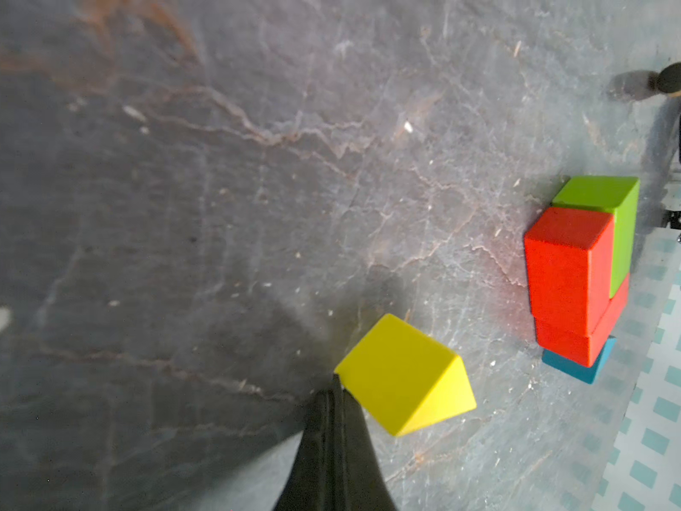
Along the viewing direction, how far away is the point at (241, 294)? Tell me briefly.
About 7.3 centimeters.
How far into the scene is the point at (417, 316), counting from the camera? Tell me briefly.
Roughly 11.7 centimeters from the viewpoint.
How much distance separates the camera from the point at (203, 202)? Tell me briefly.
6.3 centimeters.
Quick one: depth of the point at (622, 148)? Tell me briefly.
It's 22.1 centimeters away.
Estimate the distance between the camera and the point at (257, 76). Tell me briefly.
About 6.4 centimeters from the camera.
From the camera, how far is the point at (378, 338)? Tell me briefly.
Approximately 9.9 centimeters.
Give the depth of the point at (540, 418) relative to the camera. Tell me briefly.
Roughly 24.2 centimeters from the viewpoint.
